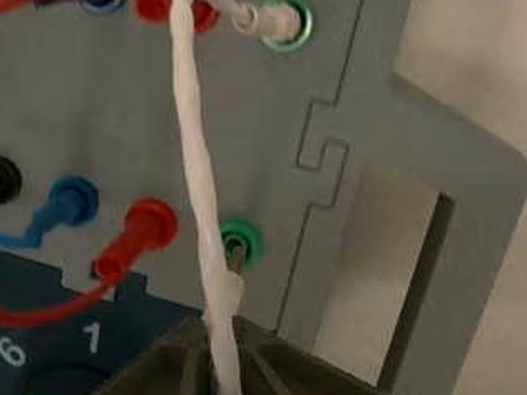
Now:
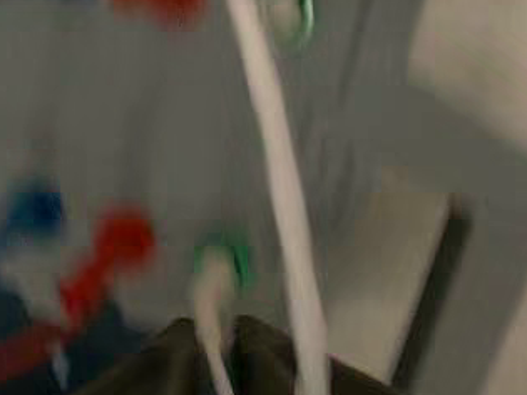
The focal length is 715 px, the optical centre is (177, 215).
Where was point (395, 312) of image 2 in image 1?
[398, 293]
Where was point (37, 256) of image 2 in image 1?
[76, 238]
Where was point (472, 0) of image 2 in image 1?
[465, 8]
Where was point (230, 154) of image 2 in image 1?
[242, 147]
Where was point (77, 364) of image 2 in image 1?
[107, 330]
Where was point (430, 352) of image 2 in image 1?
[418, 319]
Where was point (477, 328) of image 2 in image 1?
[459, 298]
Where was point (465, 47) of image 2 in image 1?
[459, 50]
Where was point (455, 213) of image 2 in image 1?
[442, 196]
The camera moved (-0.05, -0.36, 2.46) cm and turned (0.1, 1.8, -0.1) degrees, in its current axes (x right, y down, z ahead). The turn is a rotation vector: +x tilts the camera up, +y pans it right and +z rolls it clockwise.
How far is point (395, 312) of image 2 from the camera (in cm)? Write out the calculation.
Match in image 1: (398, 293)
Lens distortion: small
Without the rotation = (398, 293) rotated by (-0.1, -1.8, 0.1) degrees = (374, 294)
Parallax in x = 374 − 395 = -21 px
Pixels from centre = 374 − 177 = 197 px
Depth = (focal length × move right − pixels from centre × move ahead) ÷ parallax = (715 × (-0.05) − 197 × 2.46) ÷ (-21) = (-35.75 − 484.62) ÷ (-21) = -520.37 ÷ (-21) = 24.8 cm
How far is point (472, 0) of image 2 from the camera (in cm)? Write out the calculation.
Match in image 1: (465, 8)
Lens distortion: small
Without the rotation = (465, 8) rotated by (-0.1, -1.8, 0.1) degrees = (439, 12)
Parallax in x = 439 − 472 = -33 px
Pixels from centre = 439 − 177 = 262 px
Depth = (focal length × move right − pixels from centre × move ahead) ÷ parallax = (715 × (-0.05) − 262 × 2.46) ÷ (-33) = (-35.75 − 644.52) ÷ (-33) = -680.27 ÷ (-33) = 20.6 cm
